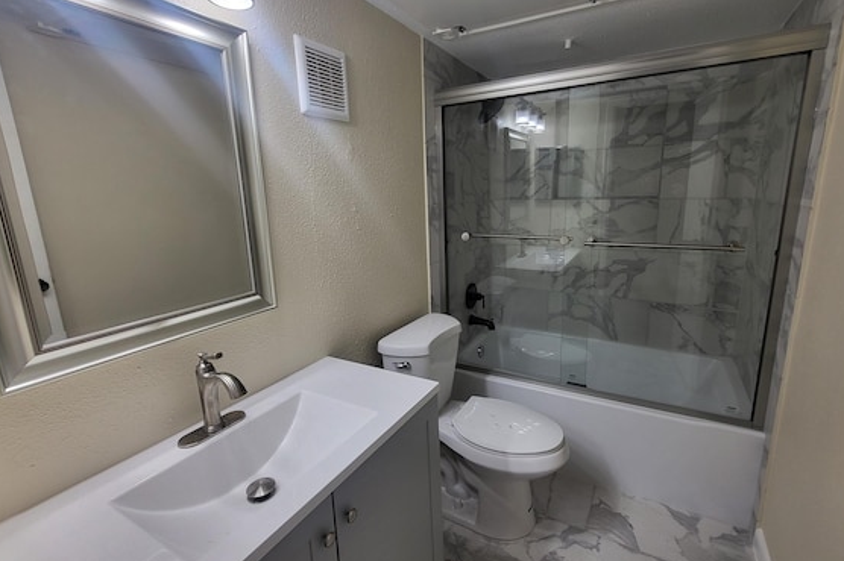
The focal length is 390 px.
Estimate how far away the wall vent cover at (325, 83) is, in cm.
128.8
